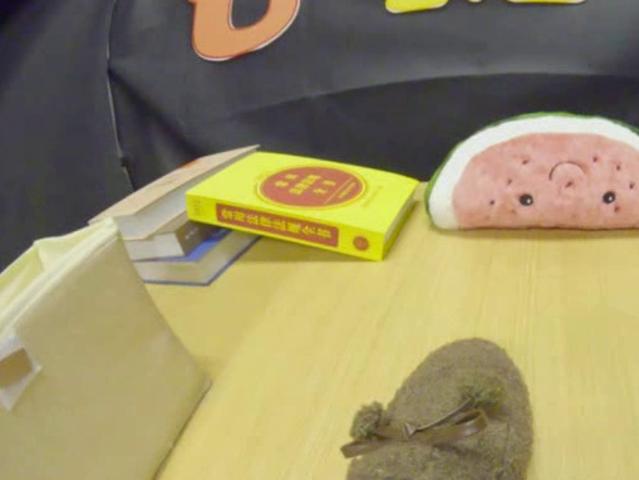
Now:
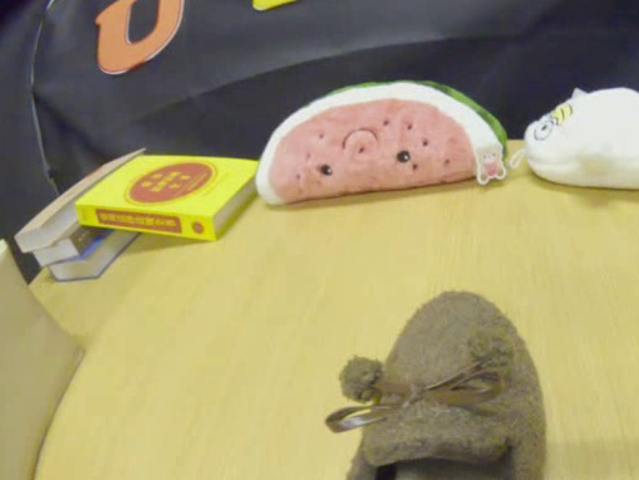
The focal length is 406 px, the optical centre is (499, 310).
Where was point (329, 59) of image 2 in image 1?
[470, 78]
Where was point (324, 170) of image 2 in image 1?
[524, 199]
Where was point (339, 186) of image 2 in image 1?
[534, 219]
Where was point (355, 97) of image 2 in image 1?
[555, 126]
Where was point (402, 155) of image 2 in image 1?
[608, 195]
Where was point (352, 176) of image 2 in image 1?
[553, 210]
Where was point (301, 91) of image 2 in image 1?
[441, 108]
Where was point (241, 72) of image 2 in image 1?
[368, 77]
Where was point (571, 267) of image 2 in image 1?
out of view
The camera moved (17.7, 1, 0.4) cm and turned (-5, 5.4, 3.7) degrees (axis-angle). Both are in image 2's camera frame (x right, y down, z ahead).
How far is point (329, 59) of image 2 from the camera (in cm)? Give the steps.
In image 1: (470, 78)
Lens distortion: too large to triangulate
Depth: about 54.7 cm
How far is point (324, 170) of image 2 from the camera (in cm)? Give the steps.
In image 1: (524, 199)
Lens distortion: too large to triangulate
Depth: about 40.5 cm
